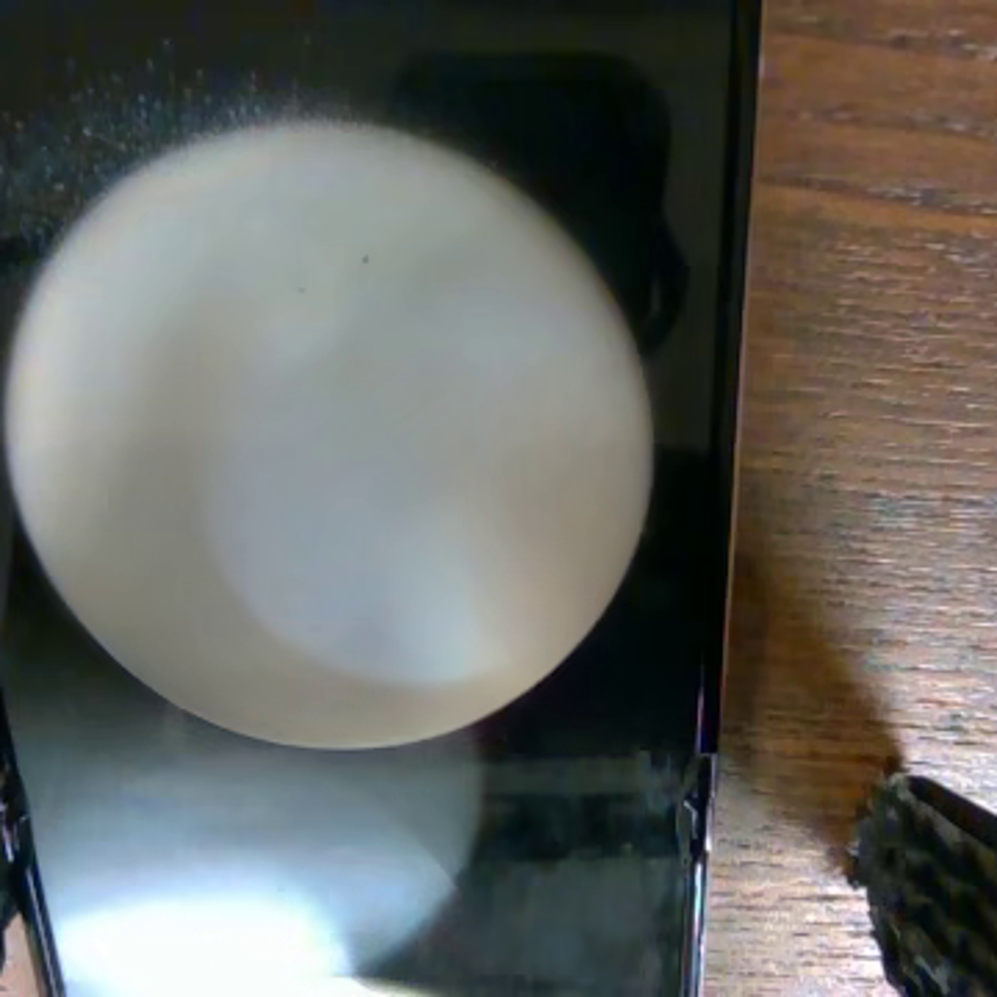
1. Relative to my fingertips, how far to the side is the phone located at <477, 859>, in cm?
Right: 0.2 centimetres
